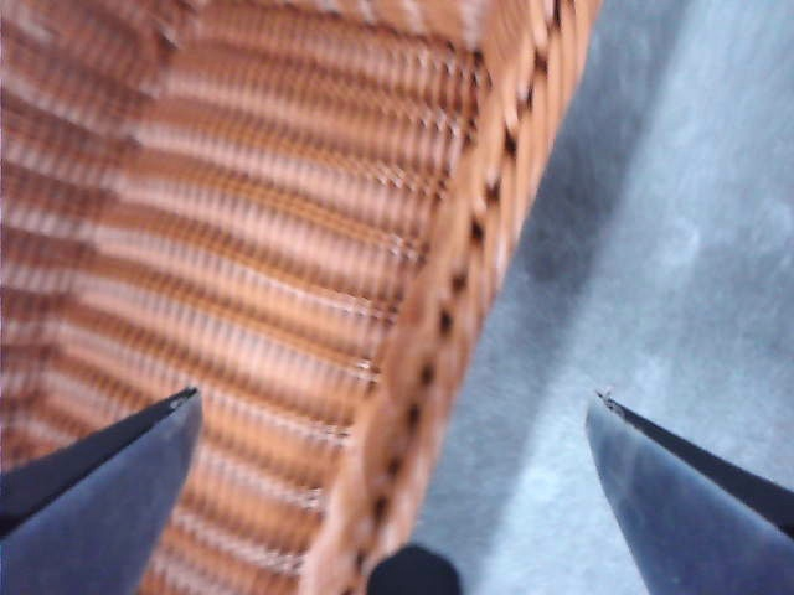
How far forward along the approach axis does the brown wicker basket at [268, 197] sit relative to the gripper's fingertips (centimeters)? 9.1
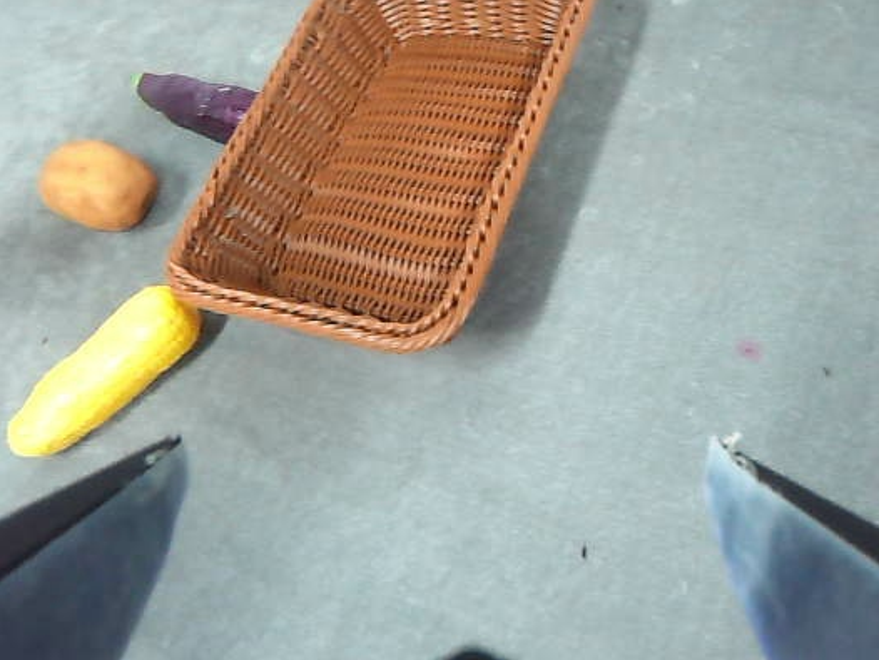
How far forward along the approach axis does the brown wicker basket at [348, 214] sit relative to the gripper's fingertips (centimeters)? 36.4
